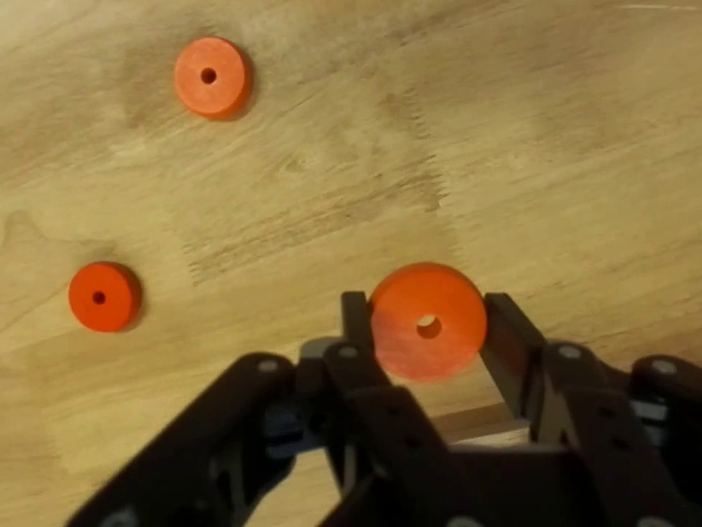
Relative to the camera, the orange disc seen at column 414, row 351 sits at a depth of 16.3 centimeters.
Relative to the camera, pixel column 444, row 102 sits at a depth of 24.9 centimeters.
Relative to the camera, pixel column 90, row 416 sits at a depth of 28.9 centimeters.
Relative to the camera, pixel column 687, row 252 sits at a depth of 24.5 centimeters.
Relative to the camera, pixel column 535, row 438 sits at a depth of 12.7 centimeters.
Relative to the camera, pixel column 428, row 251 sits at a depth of 25.8 centimeters.
